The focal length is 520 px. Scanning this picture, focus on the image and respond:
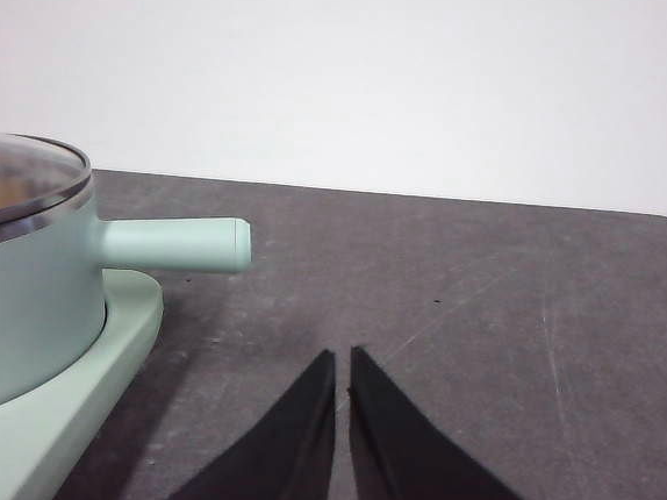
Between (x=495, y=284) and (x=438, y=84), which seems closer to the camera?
(x=495, y=284)

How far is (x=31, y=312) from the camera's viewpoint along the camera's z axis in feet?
0.812

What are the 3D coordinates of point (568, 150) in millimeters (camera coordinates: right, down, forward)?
(313, -132, 693)

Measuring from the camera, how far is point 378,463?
0.083 m

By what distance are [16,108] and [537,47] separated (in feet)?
2.262

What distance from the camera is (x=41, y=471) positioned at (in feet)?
0.731

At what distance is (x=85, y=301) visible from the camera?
0.922 ft

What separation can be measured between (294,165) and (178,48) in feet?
0.687

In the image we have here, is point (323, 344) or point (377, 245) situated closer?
point (323, 344)

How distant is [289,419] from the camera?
88 millimetres

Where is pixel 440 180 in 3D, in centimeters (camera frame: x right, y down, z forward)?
(14.9, -9.6, 72.3)

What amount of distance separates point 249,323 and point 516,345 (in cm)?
21.4

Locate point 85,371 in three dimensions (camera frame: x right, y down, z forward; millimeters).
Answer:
(-128, 63, 274)

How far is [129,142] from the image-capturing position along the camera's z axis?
730 mm

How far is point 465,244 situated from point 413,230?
0.064 metres

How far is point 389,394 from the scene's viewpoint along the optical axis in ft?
0.317

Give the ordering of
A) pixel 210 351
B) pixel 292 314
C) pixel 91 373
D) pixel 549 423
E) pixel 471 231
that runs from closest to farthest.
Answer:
pixel 91 373, pixel 549 423, pixel 210 351, pixel 292 314, pixel 471 231

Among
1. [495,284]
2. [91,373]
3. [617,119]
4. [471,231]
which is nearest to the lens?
[91,373]

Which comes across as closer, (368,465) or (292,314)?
(368,465)

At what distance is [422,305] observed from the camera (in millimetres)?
466

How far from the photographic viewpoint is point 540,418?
1.131 ft

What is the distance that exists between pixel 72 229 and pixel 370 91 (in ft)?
1.627

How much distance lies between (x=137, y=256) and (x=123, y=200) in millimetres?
399
